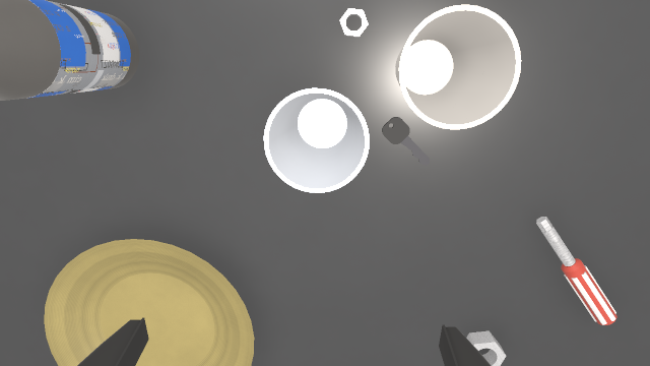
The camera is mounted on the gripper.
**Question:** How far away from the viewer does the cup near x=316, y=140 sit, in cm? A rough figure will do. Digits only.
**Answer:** 36

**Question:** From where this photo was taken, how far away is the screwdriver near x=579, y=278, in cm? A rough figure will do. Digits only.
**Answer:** 36

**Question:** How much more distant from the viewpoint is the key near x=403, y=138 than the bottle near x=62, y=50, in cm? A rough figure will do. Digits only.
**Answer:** 10

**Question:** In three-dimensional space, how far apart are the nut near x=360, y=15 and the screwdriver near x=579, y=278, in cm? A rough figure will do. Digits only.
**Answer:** 29

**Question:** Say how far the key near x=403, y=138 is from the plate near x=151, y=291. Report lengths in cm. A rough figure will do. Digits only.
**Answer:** 27

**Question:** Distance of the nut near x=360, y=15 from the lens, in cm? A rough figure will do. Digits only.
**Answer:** 32

